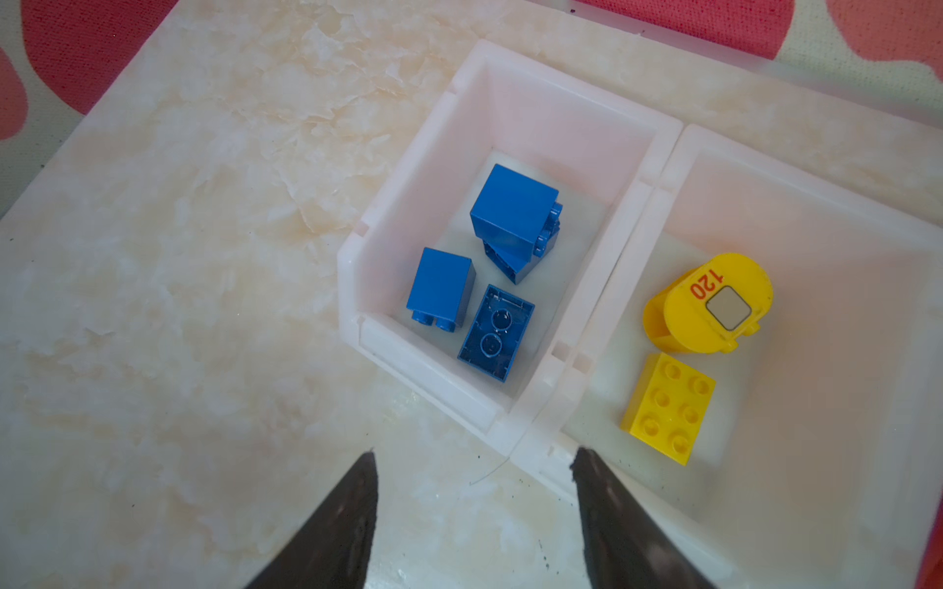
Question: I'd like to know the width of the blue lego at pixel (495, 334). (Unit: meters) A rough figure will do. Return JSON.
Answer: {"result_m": 0.03}

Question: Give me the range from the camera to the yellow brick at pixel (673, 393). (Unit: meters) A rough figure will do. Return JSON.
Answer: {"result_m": 0.19}

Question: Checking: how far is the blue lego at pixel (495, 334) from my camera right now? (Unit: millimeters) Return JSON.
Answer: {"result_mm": 203}

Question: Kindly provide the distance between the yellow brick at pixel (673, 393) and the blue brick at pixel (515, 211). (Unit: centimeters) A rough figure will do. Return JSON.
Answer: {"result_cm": 13}

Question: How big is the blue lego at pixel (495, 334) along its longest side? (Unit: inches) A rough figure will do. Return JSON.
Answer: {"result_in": 2}

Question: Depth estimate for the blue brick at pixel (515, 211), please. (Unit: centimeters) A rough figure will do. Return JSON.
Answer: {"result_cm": 18}

